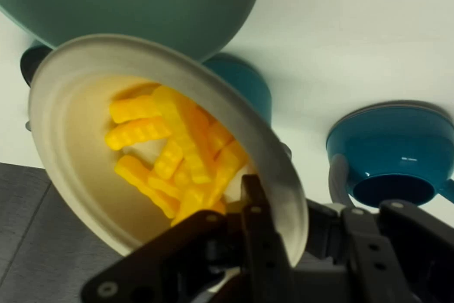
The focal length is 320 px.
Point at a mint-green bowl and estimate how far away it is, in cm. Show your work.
Location: (192, 25)
Endpoints: (26, 30), (238, 30)
Size in pixels = 238 - 26 = 212 px
Physical size ≈ 13.9 cm
Depth = focal length * physical size / size in pixels = 320 * 13.9 / 212 = 21.0 cm
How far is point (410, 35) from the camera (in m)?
0.262
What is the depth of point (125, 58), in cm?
13.8
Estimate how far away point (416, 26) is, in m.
0.254
